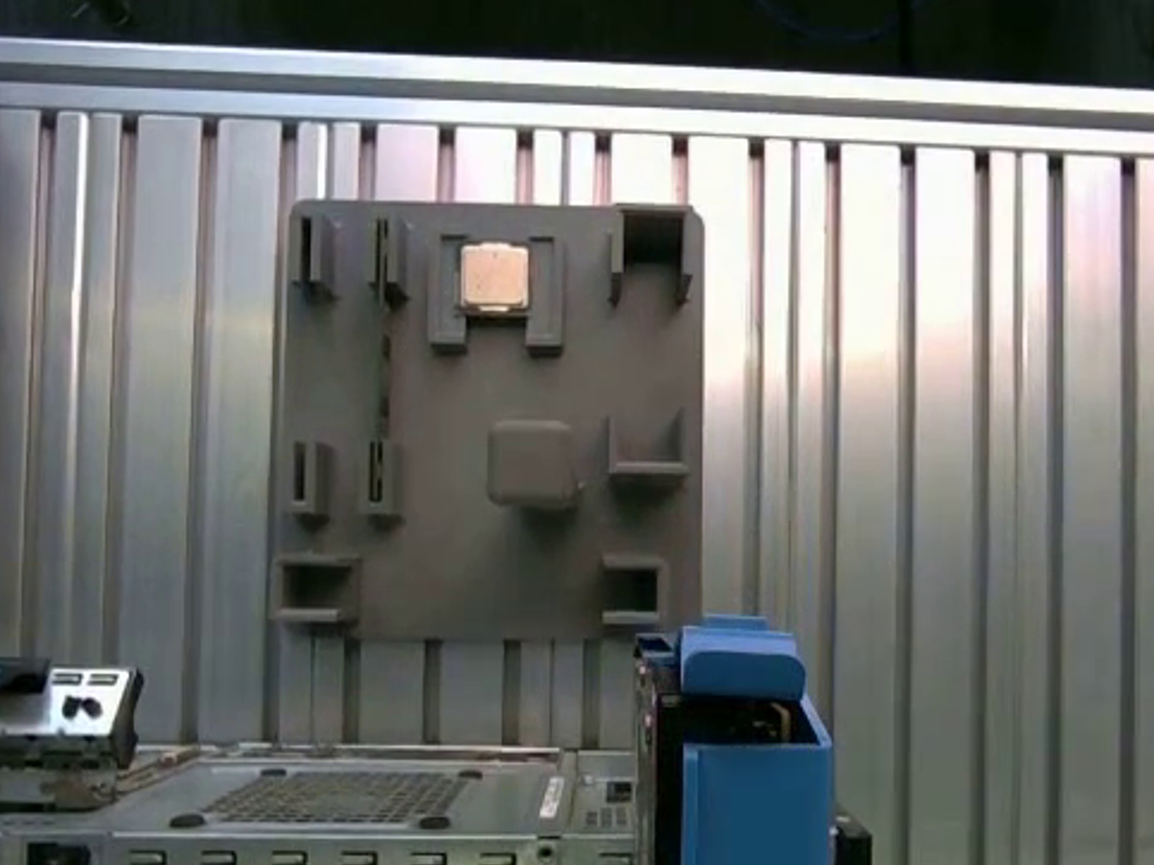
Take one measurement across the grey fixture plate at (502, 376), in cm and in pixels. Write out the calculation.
Actual size ≈ 21.4 cm
Opposite edges: (485, 639), (494, 206)
Apparent size = sqrt((494 - 485)^2 + (639 - 206)^2) = 433 px
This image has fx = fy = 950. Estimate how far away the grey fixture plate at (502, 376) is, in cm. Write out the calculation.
Depth = focal length * actual size / apparent size = 950 * 21.4 / 433 = 47.0 cm
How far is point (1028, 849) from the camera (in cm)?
48.3
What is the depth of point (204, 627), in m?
0.463
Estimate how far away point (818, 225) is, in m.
0.488
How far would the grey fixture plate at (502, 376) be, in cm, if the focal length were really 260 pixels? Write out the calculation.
Depth = focal length * actual size / apparent size = 260 * 21.4 / 433 = 12.8 cm
